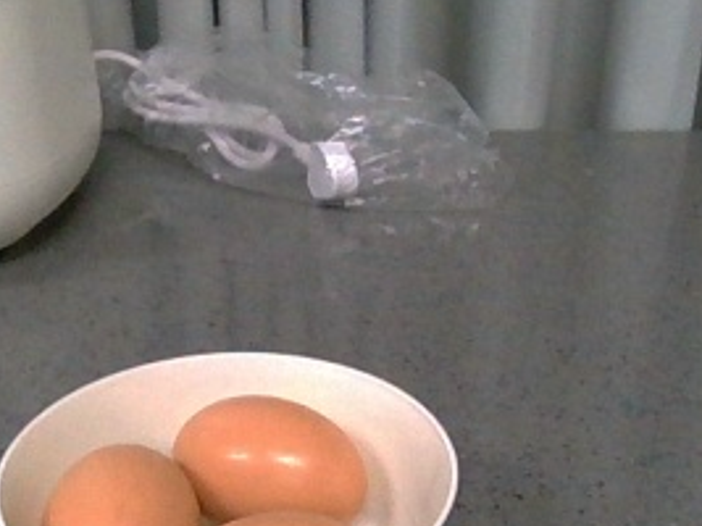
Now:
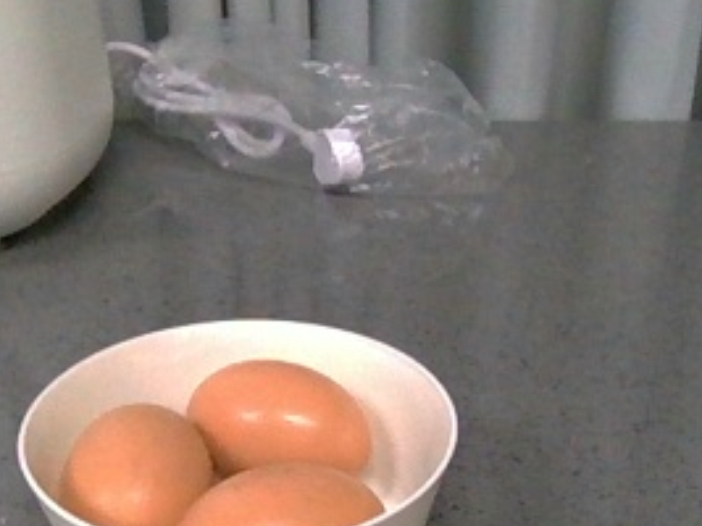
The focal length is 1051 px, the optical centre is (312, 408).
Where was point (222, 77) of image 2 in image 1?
[213, 87]
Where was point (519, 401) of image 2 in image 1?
[520, 432]
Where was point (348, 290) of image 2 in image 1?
[342, 311]
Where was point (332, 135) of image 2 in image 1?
[326, 148]
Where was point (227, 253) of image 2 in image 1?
[218, 272]
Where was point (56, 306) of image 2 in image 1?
[40, 328]
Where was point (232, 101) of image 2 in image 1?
[224, 111]
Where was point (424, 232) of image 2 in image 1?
[421, 249]
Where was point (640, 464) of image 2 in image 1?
[647, 501]
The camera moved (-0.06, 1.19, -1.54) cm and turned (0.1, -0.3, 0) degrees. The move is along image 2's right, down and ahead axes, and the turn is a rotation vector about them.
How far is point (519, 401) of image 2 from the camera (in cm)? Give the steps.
Same point in image 1: (520, 432)
Lens distortion: small
With the camera's turn undone = (520, 432) rotated by (-0.1, 0.3, 0) degrees = (526, 434)
Disparity in y = 434 − 401 = 33 px
Pixels from centre = 434 − 408 = 26 px
Depth = (focal length × move down − pixels from centre × move ahead) / disparity = (1051 × 1.19 − 26 × (-1.54)) / 33 = (1250.69 − (-40.04)) / 33 = 1290.73 / 33 = 39.1 cm
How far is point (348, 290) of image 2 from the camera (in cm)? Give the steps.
Same point in image 1: (342, 311)
Lens distortion: small
With the camera's turn undone = (342, 311) rotated by (-0.1, 0.3, 0) degrees = (348, 313)
Disparity in y = 313 − 290 = 23 px
Pixels from centre = 313 − 408 = -95 px
Depth = (focal length × move down − pixels from centre × move ahead) / disparity = (1051 × 1.19 − (-95) × (-1.54)) / 23 = (1250.69 − 146.3) / 23 = 1104.39 / 23 = 48.0 cm
